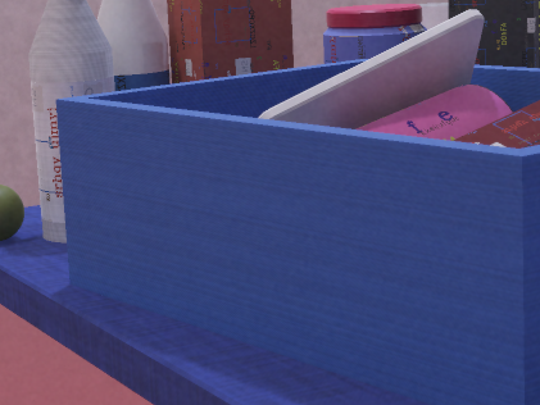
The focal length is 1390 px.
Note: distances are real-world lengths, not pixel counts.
1. How far are point (532, 262) and point (162, 297) from each other? A rough figure will do. Tell me briefly.
It's about 28 cm.
2. How far are point (504, 180) and point (502, 139) from each other? A rough figure will do. Tell me briefly.
It's about 14 cm.
3. How far are point (78, 81) and point (438, 13) from each other? A rough figure will do. Tell me briefly.
It's about 190 cm.
4. What distance separates point (502, 139) from the camera? A rough figure will do. Tell me briefly.
It's 71 cm away.
5. Camera-to-point (162, 297) range? A rough figure will do. Tell me briefly.
80 cm or so.
6. Which sits further from the lens, point (85, 133) or point (504, 180)? Tell me briefly.
Point (85, 133) sits farther back.
7. Estimate depth: point (532, 262). A rough figure will do. Tell me briefly.
I'd estimate 58 cm.
8. please estimate depth for point (78, 81)
A rough figure will do. Tell me briefly.
The depth is 99 cm.
